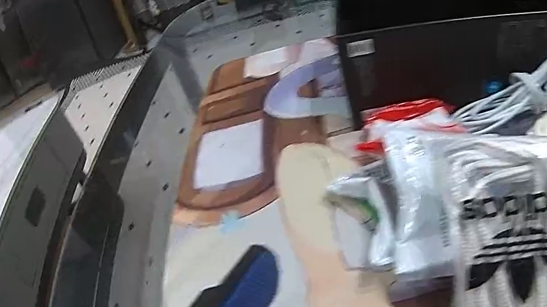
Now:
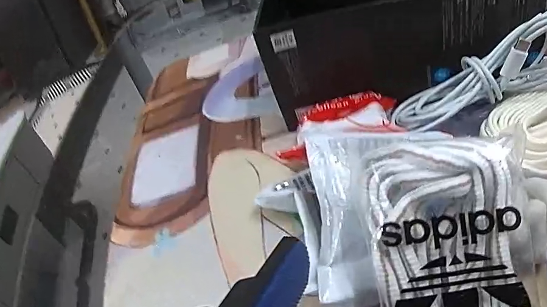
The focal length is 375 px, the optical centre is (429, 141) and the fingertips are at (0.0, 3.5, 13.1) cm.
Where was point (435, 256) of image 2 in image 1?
[502, 229]
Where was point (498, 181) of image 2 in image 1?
out of view
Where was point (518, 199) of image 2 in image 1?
out of view
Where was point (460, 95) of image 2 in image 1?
[512, 105]
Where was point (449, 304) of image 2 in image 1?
[511, 270]
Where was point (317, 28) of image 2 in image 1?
[392, 39]
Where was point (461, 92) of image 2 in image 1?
[512, 102]
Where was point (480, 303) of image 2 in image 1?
[535, 269]
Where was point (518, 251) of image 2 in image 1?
out of view
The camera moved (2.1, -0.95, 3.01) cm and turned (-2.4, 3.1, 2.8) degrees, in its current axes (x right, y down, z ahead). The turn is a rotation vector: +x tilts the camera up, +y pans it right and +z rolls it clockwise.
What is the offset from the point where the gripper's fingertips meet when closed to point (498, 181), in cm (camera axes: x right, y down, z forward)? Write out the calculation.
In image 1: out of view, so can't triangulate
Depth ~ 12.1 cm
Right of the camera = (x - centre x) * depth / focal length = (498 - 429) * 12.1 / 375 = 2.2 cm
Down from the camera = (y - centre y) * depth / focal length = (181 - 141) * 12.1 / 375 = 1.3 cm
From the fingertips = (right, down, depth) - fingertips = (2.2, 1.3, 12.1) - (0.0, 3.5, 13.1) = (2.2, -2.2, -1.0) cm
Would closing now pinch that exact spot? no
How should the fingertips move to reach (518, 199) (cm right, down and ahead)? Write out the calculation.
In image 1: out of view, so can't triangulate
Depth ~ 12.0 cm
Right of the camera = (x - centre x) * depth / focal length = (518 - 429) * 12.0 / 375 = 2.8 cm
Down from the camera = (y - centre y) * depth / focal length = (199 - 141) * 12.0 / 375 = 1.9 cm
From the fingertips = (right, down, depth) - fingertips = (2.8, 1.9, 12.0) - (0.0, 3.5, 13.1) = (2.8, -1.6, -1.1) cm
Would closing now pinch that exact spot? maybe
